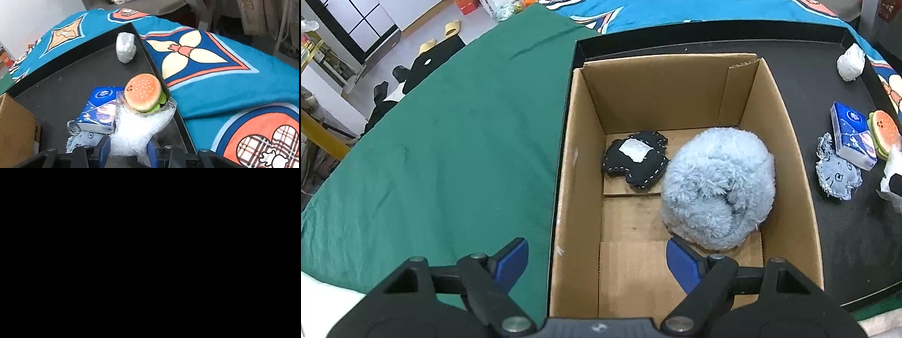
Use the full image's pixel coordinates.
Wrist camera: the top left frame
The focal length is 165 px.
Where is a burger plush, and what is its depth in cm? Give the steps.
Pixel: (143, 92)
Endpoints: (126, 101), (161, 85)
Size in the image = sqrt((161 - 126)**2 + (101 - 85)**2) = 38 px
Real size ~ 4.8 cm
Depth = focal length * real size / size in the image = 165 * 4.8 / 38 = 20.8 cm
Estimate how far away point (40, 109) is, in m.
0.30
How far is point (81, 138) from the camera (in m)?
0.20
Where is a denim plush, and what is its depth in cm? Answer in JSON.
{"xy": [80, 137], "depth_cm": 20.7}
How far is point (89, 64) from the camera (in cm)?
32.4
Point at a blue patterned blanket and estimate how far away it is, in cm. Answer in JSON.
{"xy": [223, 78], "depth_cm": 20.9}
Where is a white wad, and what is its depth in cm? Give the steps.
Pixel: (125, 48)
Endpoints: (115, 47), (136, 47)
Size in the image = 136 - 115 = 21 px
Real size ~ 3.6 cm
Depth = focal length * real size / size in the image = 165 * 3.6 / 21 = 28.3 cm
